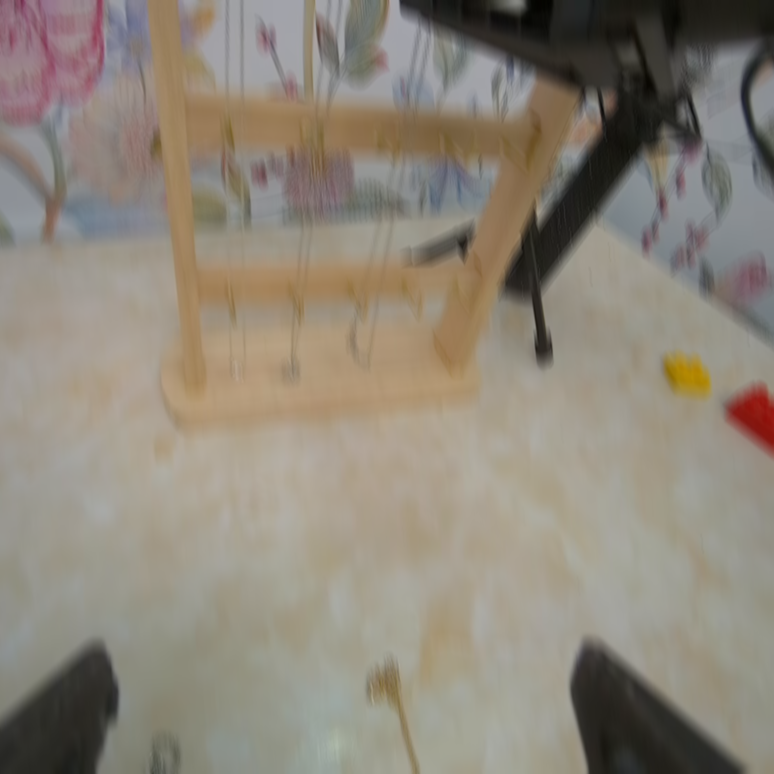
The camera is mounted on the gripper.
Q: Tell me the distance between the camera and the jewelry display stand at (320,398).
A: About 347 millimetres
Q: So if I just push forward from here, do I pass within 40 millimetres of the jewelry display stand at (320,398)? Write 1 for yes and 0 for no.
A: 0
